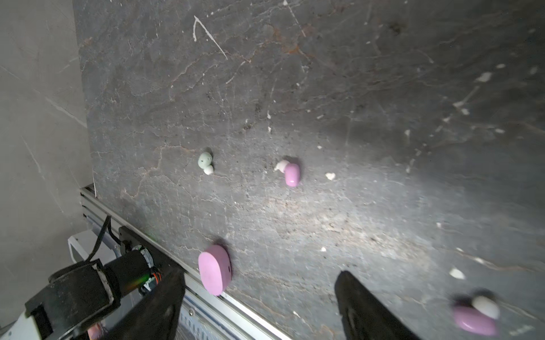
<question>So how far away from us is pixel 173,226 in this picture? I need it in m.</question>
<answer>0.322 meters</answer>
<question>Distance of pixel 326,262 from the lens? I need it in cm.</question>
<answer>19.5 centimeters</answer>
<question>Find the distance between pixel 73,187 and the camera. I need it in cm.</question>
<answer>50.9 centimeters</answer>
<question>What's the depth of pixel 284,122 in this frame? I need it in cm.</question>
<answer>19.2 centimeters</answer>
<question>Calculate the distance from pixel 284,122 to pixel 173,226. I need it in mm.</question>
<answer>254 millimeters</answer>
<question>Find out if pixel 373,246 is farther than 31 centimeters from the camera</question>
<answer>no</answer>
